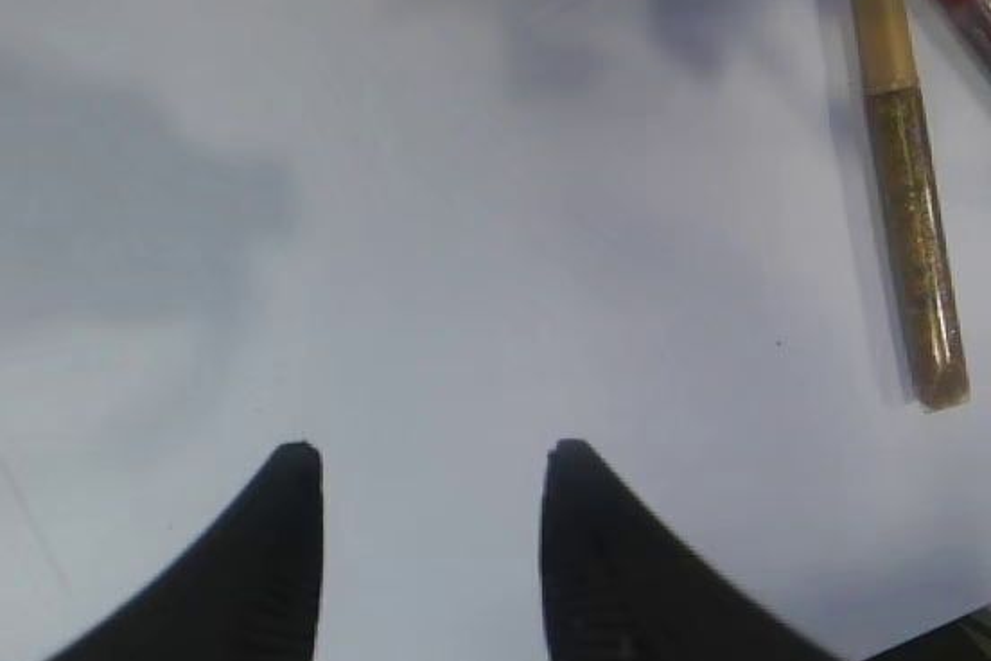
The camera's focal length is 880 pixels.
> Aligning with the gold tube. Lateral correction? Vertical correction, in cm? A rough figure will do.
right 14 centimetres / up 0 centimetres
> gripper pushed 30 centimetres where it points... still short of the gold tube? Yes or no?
no
